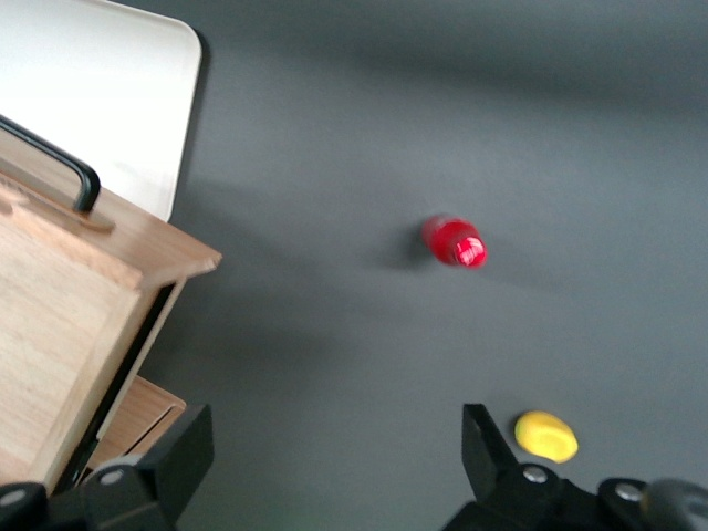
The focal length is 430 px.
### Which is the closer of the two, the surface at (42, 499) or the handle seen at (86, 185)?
surface at (42, 499)

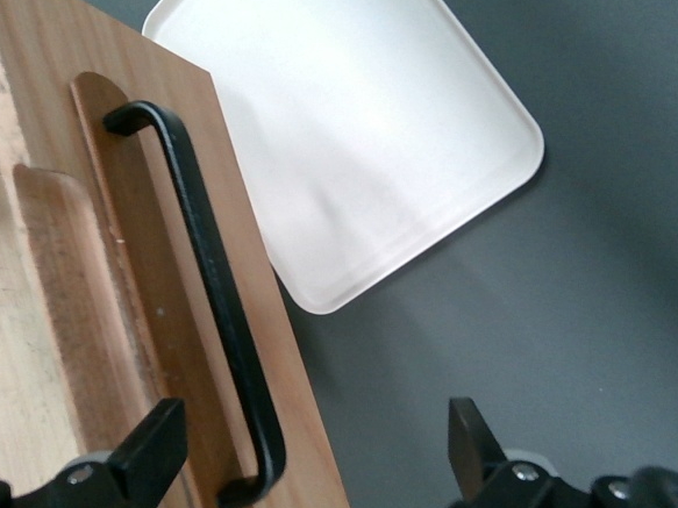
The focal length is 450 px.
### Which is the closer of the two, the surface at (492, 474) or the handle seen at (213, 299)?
surface at (492, 474)

